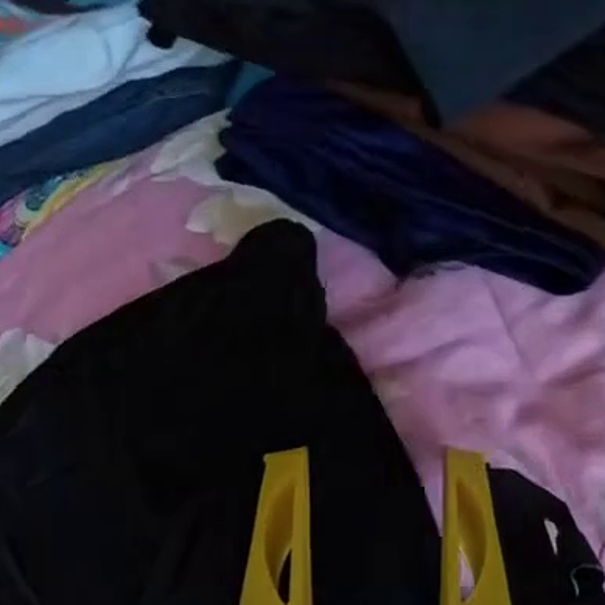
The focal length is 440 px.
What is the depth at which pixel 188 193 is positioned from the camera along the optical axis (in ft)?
1.089

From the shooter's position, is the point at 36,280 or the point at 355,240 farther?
the point at 36,280

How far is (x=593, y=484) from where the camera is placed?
0.159m

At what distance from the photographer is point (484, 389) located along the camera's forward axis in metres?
0.201

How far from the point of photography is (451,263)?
0.243m

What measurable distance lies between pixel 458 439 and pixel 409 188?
0.144 meters

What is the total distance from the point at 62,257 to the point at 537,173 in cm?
34.7

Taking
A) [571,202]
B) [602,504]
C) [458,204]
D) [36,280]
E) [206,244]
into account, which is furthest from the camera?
[36,280]

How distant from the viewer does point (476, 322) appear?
22.1 centimetres

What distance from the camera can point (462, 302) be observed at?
23.0 cm

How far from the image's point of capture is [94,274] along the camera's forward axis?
323 millimetres

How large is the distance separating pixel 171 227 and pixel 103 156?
0.476 ft

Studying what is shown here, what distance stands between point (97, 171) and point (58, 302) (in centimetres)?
13.8

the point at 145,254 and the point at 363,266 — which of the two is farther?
the point at 145,254

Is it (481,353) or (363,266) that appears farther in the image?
(363,266)

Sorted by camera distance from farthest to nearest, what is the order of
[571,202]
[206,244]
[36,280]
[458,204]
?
[36,280]
[206,244]
[458,204]
[571,202]

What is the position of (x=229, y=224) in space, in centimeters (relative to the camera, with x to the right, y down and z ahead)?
(-4.9, -5.3, 30.0)

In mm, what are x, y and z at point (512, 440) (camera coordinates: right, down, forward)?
(99, 61, 183)

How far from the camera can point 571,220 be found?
7.64 inches

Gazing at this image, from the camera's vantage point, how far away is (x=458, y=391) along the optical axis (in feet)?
0.671

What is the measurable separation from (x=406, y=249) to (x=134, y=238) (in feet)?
0.650

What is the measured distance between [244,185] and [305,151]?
0.050 metres

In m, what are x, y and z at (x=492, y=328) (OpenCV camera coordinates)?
(0.098, 0.010, 0.216)
